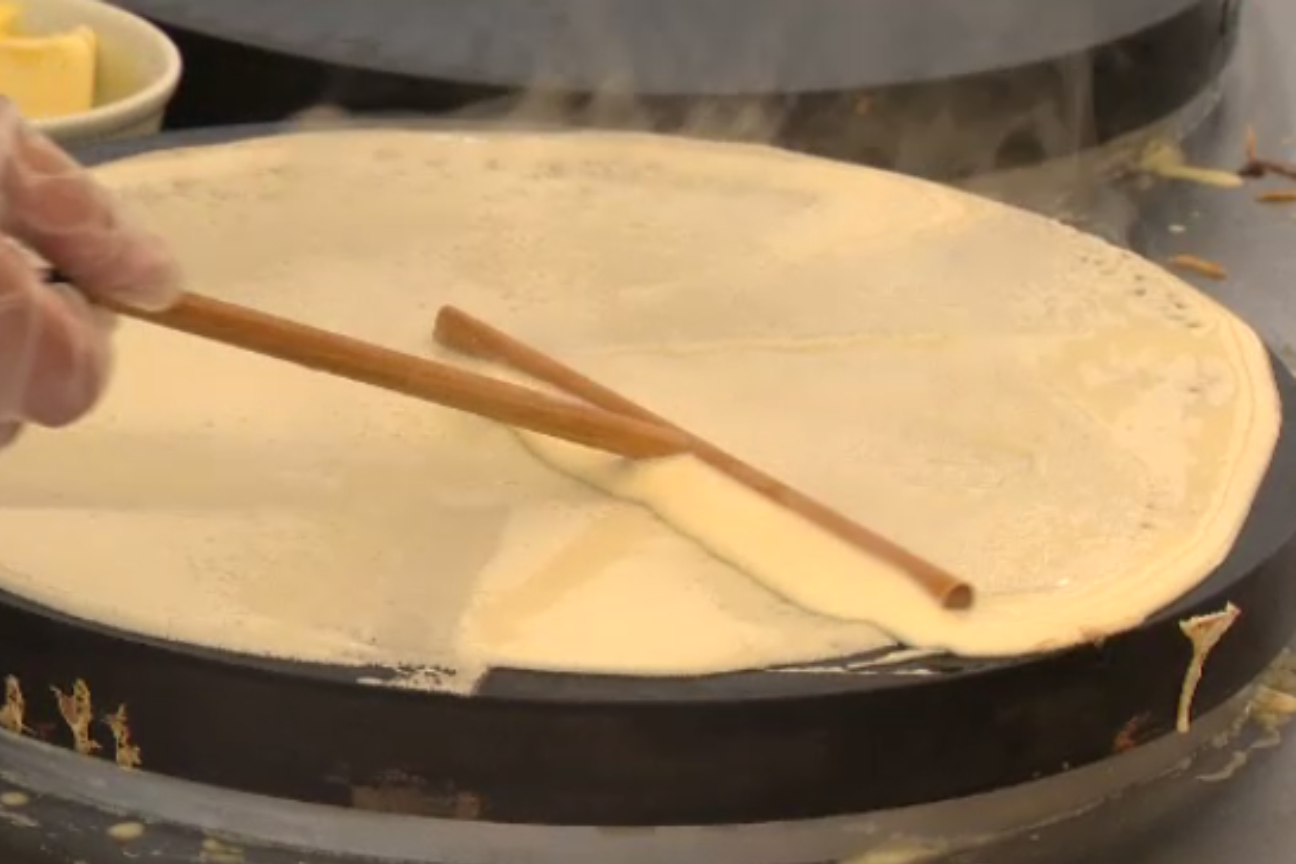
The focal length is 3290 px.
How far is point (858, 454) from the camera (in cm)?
83.2
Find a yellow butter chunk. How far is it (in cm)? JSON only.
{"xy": [36, 70], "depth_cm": 103.8}
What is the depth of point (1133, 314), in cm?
91.4
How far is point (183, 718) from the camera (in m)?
0.721
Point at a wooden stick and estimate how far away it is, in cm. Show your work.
Pixel: (411, 376)
Edges: (93, 300), (687, 447)
Size in pixels = √((687 - 93)² + (447 - 300)²) = 612 px
Actual size ≈ 14.3 cm
Depth = focal length · actual size / size in pixels = 3290 · 14.3 / 612 = 76.9 cm
